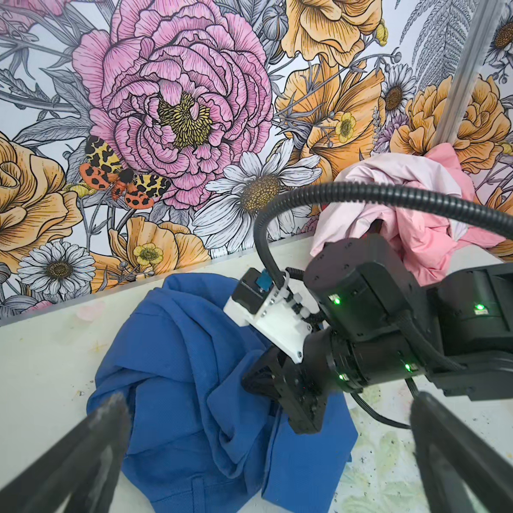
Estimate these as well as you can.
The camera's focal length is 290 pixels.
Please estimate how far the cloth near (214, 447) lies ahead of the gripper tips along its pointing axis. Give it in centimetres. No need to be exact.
Approx. 14 centimeters
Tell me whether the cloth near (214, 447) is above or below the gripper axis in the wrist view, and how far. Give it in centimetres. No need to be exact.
Down 26 centimeters
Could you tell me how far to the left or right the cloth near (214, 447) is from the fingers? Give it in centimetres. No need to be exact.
Left 6 centimeters
